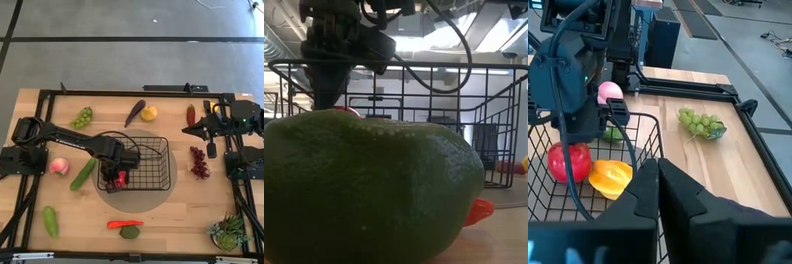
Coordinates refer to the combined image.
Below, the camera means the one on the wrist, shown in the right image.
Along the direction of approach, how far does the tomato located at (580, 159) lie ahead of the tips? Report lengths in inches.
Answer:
10.0in
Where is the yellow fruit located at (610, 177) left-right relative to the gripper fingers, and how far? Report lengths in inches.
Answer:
2.1in to the left
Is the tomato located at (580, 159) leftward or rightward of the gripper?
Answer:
left
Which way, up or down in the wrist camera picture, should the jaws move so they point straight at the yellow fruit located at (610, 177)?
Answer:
down
